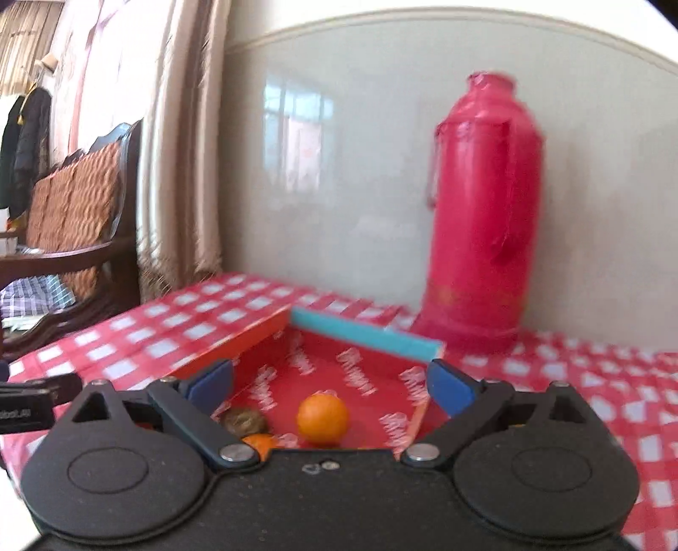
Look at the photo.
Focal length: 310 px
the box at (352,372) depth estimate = 12.6 in
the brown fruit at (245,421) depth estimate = 8.2 in
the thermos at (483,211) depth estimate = 12.4 in
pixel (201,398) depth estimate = 4.0 in
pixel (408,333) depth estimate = 16.5 in
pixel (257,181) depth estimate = 24.8 in
